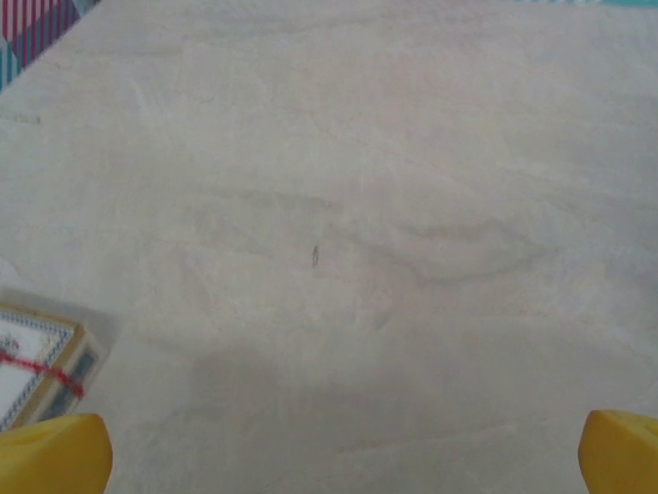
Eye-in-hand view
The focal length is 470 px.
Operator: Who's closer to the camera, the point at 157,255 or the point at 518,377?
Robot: point at 518,377
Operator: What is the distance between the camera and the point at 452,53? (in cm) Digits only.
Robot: 30.4
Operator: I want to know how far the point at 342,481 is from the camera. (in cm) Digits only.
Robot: 14.6
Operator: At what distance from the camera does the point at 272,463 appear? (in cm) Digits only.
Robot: 15.1
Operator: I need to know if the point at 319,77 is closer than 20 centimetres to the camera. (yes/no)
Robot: No
